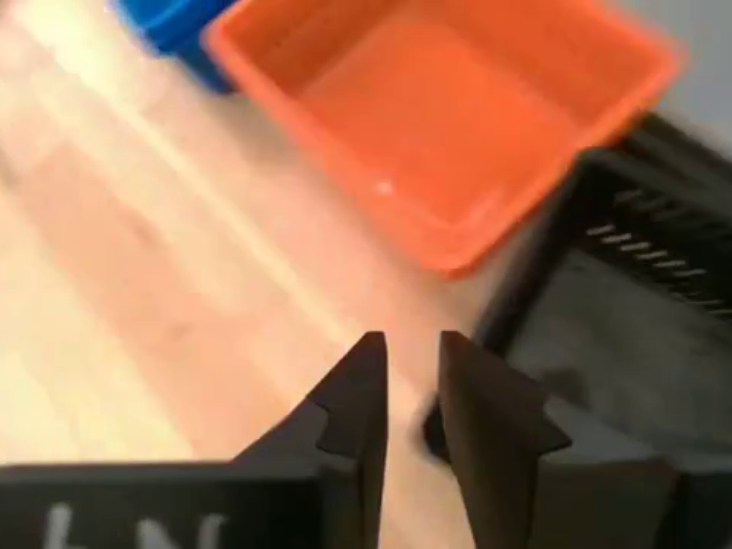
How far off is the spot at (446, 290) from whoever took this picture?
9.1 inches
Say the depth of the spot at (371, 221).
9.8 inches
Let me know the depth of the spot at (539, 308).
8.5 inches
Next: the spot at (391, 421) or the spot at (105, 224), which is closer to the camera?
the spot at (391, 421)
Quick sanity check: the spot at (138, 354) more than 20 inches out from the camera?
no
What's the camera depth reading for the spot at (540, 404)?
2.8 inches
